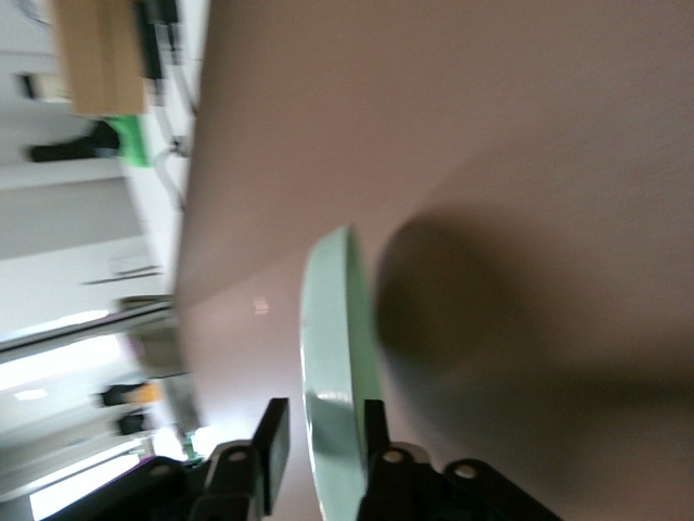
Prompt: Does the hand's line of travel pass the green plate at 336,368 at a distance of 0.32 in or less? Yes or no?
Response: no

